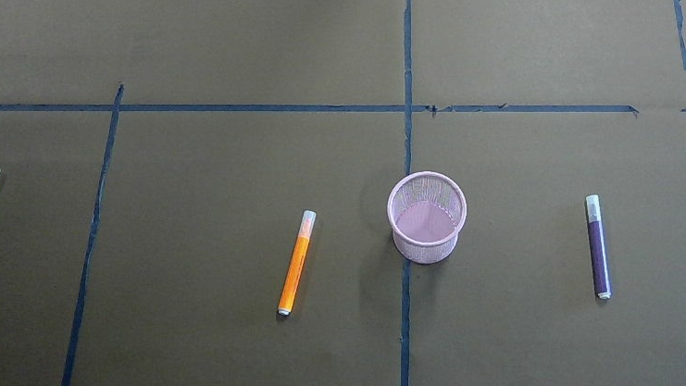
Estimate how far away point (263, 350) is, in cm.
78.5
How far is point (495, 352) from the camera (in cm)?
78.5
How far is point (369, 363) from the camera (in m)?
0.776
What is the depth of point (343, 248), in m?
0.829
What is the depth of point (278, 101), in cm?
90.1
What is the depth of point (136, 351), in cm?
78.0
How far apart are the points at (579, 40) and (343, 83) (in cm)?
34.8
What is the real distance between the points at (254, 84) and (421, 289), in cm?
37.1
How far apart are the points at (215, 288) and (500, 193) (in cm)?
38.4
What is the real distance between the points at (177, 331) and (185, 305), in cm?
3.3
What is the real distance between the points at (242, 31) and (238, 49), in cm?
3.1
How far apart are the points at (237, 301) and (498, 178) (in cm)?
36.9
